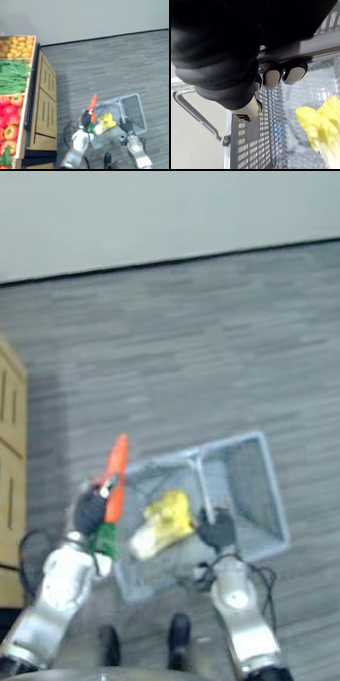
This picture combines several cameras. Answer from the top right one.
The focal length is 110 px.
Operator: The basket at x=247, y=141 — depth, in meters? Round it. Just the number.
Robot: 0.23
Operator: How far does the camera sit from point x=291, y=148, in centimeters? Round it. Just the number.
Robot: 33
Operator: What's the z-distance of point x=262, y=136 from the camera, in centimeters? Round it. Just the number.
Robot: 29
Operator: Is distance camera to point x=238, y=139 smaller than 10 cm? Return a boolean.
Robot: false
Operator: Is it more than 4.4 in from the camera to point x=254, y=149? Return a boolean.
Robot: true
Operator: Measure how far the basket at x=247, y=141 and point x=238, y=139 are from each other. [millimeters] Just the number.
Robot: 32
